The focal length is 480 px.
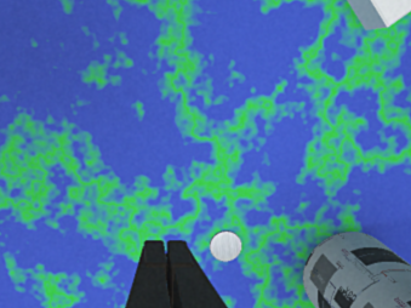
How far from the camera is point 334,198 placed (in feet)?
0.953

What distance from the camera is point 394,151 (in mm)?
289

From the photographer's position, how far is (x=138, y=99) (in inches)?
10.35

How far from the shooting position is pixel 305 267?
29.1 centimetres

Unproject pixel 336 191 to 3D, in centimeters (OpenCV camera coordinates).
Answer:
(7.4, 2.1, 29.0)

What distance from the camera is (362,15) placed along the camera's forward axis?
0.264 m

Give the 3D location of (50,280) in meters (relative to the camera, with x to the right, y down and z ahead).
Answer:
(-0.093, 0.076, 0.276)

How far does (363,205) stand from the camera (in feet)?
0.963

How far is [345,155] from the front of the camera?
28.6cm

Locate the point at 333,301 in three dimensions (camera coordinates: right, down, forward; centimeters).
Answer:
(6.3, 7.4, 25.2)

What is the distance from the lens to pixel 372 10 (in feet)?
0.823

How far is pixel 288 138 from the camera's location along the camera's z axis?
0.279m
